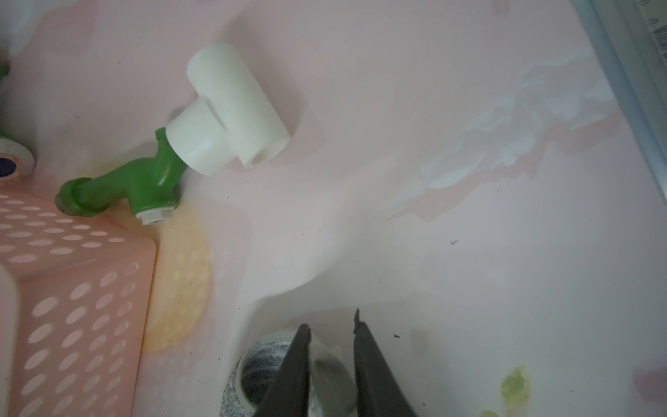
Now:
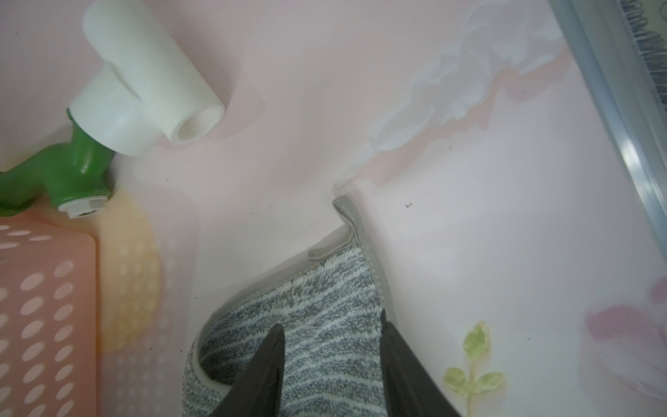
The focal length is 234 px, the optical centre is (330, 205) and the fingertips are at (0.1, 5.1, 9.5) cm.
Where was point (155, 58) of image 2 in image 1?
[243, 96]
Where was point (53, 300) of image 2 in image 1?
[119, 297]
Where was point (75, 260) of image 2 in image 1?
[140, 262]
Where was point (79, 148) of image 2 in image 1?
[160, 163]
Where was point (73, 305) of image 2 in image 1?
[132, 303]
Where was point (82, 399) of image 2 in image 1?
[123, 394]
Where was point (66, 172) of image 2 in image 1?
[147, 184]
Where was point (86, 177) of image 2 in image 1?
[161, 189]
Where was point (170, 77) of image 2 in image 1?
[253, 113]
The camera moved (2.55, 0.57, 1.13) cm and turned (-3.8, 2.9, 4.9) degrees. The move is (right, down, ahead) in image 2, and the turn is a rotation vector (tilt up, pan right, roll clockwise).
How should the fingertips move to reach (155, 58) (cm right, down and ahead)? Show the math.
Same point in image 1: (243, 96)
Lens distortion: small
Corrected for the turn = (243, 96) rotated by (3.8, -2.9, -4.9) degrees = (216, 83)
Parallax in x = 216 − 155 = 61 px
Pixels from centre = 216 − 330 = -114 px
Depth = (focal length × move right − pixels from centre × move ahead) / parallax = (234 × 2.55 − (-114) × 1.13) / 61 = (596.7 − (-128.82)) / 61 = 725.52 / 61 = 11.9 cm
Right of the camera ≈ -8.9 cm
Down from the camera ≈ -7.0 cm
Offset = (right, down, depth) − fingertips = (-8.9, -7.0, 11.9) − (0.1, 5.1, 9.5) = (-9.0, -12.1, 2.4) cm
If I closed now, would that point be between the fingertips? no
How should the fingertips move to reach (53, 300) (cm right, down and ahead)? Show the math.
Same point in image 1: (119, 297)
Lens distortion: small
Corrected for the turn = (119, 297) rotated by (3.8, -2.9, -4.9) degrees = (111, 302)
Parallax in x = 111 − 53 = 58 px
Pixels from centre = 111 − 330 = -219 px
Depth = (focal length × move right − pixels from centre × move ahead) / parallax = (234 × 2.55 − (-219) × 1.13) / 58 = (596.7 − (-247.47)) / 58 = 844.17 / 58 = 14.6 cm
Right of the camera ≈ -17.3 cm
Down from the camera ≈ 5.5 cm
Offset = (right, down, depth) − fingertips = (-17.3, 5.5, 14.6) − (0.1, 5.1, 9.5) = (-17.4, 0.4, 5.1) cm
If I closed now, would that point be between the fingertips? no
